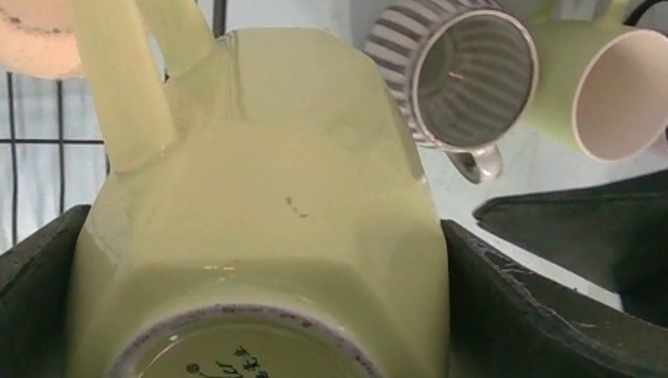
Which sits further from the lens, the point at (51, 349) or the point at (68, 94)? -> point at (68, 94)
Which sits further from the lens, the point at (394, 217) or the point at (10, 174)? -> point at (10, 174)
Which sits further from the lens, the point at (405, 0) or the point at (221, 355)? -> point at (405, 0)
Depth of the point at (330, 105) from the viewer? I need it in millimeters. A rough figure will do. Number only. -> 129
